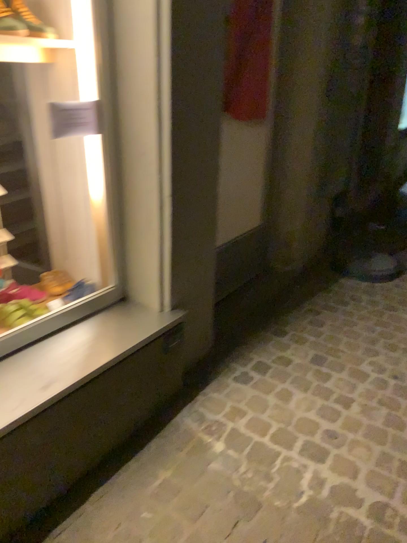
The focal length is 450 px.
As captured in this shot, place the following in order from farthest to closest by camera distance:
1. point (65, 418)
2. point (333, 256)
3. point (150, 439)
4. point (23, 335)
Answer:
point (333, 256) → point (150, 439) → point (23, 335) → point (65, 418)

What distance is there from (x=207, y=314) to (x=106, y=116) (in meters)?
1.00

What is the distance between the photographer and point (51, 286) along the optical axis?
76.2 inches

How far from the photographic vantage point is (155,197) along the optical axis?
5.51 feet

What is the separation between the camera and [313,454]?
1685 mm

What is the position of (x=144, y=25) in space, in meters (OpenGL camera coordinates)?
(-0.20, 0.84, -1.56)

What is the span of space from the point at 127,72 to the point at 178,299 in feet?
3.03

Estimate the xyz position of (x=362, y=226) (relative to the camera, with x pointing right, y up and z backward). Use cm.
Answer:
(127, 31, -357)

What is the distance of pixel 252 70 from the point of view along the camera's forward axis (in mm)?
1796

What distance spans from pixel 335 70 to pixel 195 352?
1884 millimetres

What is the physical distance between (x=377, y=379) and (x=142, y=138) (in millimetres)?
1477

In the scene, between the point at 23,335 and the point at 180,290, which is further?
the point at 180,290

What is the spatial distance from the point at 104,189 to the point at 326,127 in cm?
163

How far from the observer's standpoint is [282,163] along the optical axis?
2.86 m

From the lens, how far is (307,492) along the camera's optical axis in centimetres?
153

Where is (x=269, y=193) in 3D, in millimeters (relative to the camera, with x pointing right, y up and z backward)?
(452, 492, -3037)

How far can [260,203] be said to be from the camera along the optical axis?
9.82 ft

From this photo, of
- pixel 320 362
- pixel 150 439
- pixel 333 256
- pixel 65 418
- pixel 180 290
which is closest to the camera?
pixel 65 418

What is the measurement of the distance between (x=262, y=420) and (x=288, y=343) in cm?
59

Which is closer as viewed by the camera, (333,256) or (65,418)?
(65,418)

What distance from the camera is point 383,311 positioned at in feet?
8.51

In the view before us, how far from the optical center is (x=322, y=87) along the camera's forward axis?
2707 mm

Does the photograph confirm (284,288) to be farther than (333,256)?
No
